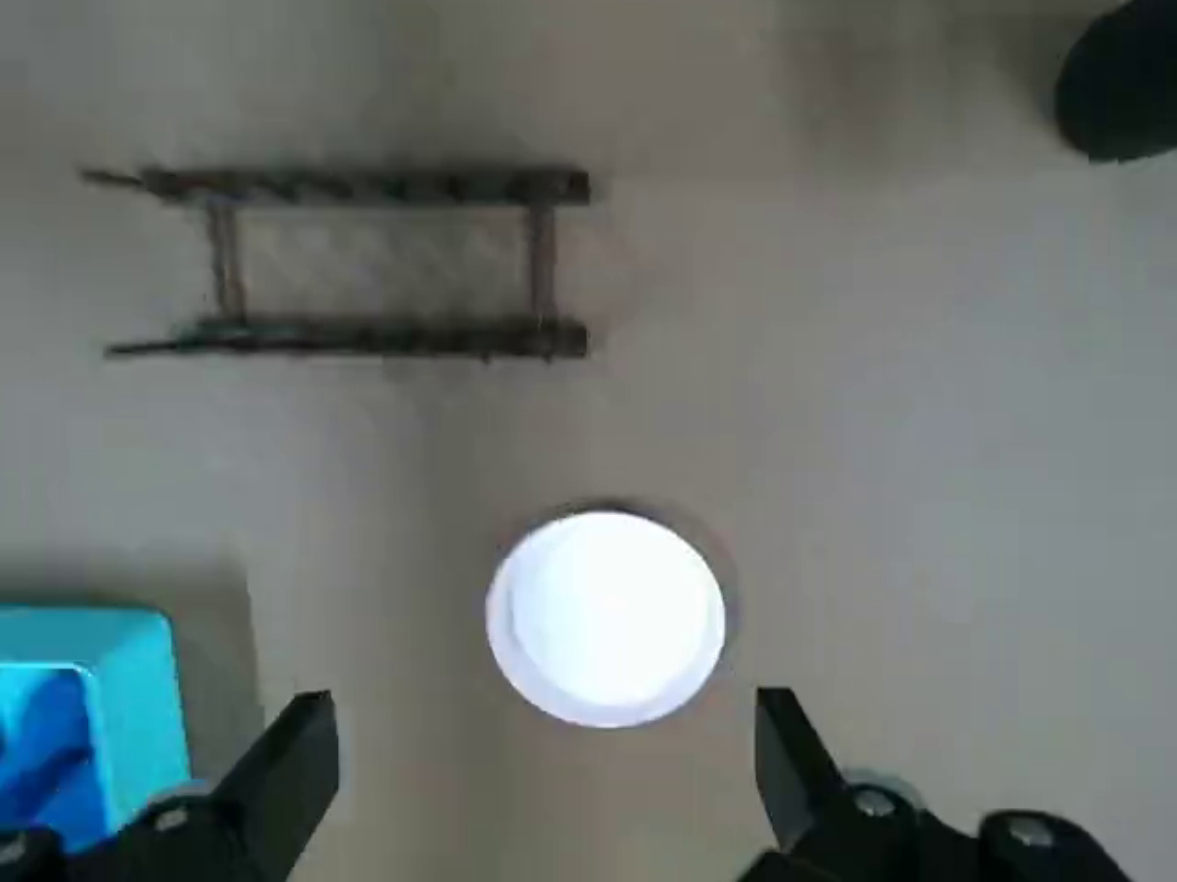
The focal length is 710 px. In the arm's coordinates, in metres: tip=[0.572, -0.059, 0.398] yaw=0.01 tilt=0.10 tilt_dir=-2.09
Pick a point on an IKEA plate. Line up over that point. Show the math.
IKEA plate: pixel (604, 618)
Where the gripper would land: (608, 409)
Gap right in the image ≈ -0.005 m
Gap up in the image ≈ -0.172 m
Image right, in the arm's axes = (cos(yaw), sin(yaw)) = (cos(0.01), sin(0.01)) = (1.000, 0.010)
Image up, in the arm's axes = (-sin(yaw), cos(yaw)) = (-0.010, 1.000)
Move = gap right × image right + gap up × image up = -0.005 × (1.000, 0.010) + (-0.172) × (-0.010, 1.000) = (-0.003, -0.172) m
Target = tip + move = (0.572, -0.059) + (-0.003, -0.172) = (0.569, -0.231) m
Length of the move = √((-0.003)² + (-0.172)²) = 0.172 m
Lined up to begin with (within 0.02 m)? 0.172 ≥ 0.02, so no
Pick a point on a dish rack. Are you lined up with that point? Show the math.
Dish rack: pixel (359, 263)
Where the gripper would land: (608, 409)
Gap right in the image ≈ -0.183 m
Gap up in the image ≈ 0.111 m
Image right, in the arm's axes = (cos(yaw), sin(yaw)) = (cos(0.01), sin(0.01)) = (1.000, 0.010)
Image up, in the arm's axes = (-sin(yaw), cos(yaw)) = (-0.010, 1.000)
Move = gap right × image right + gap up × image up = -0.183 × (1.000, 0.010) + 0.111 × (-0.010, 1.000) = (-0.184, 0.109) m
Target = tip + move = (0.572, -0.059) + (-0.184, 0.109) = (0.388, 0.050) m
Length of the move = √((-0.184)² + 0.109²) = 0.214 m
Lined up (within 0.02 m)? 0.214 ≥ 0.02, so no
